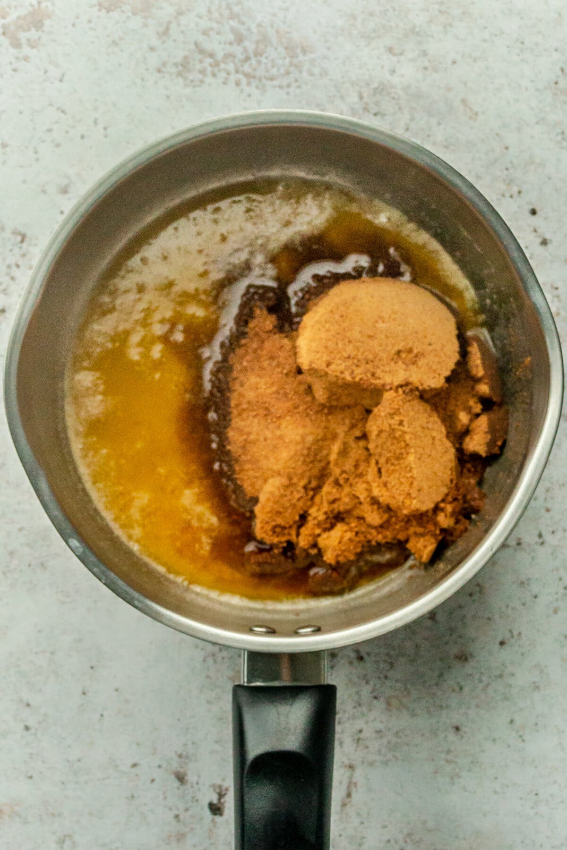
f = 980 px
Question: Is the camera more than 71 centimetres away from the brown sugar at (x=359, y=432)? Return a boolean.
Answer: False

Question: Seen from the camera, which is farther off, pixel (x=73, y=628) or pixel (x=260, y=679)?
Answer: pixel (x=73, y=628)

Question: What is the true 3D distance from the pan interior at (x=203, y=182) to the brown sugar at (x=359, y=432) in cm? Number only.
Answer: 9.4

